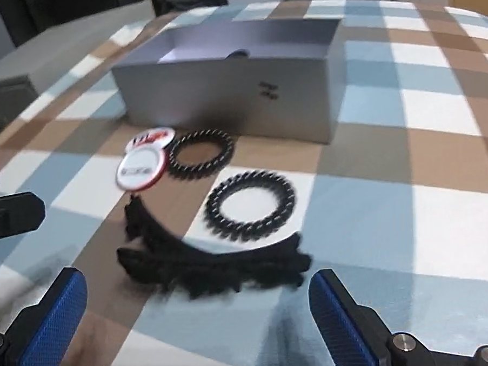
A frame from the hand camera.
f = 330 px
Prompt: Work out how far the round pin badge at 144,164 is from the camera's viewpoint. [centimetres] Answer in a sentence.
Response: In this image, the depth of the round pin badge at 144,164 is roughly 24.2 cm.

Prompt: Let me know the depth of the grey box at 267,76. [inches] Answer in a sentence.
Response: The z-distance from the camera to the grey box at 267,76 is 8.2 in.

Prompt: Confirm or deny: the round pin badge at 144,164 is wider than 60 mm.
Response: Nope.

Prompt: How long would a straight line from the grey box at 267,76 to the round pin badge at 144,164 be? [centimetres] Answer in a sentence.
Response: Measured in 3D, the distance from the grey box at 267,76 to the round pin badge at 144,164 is 10.7 cm.

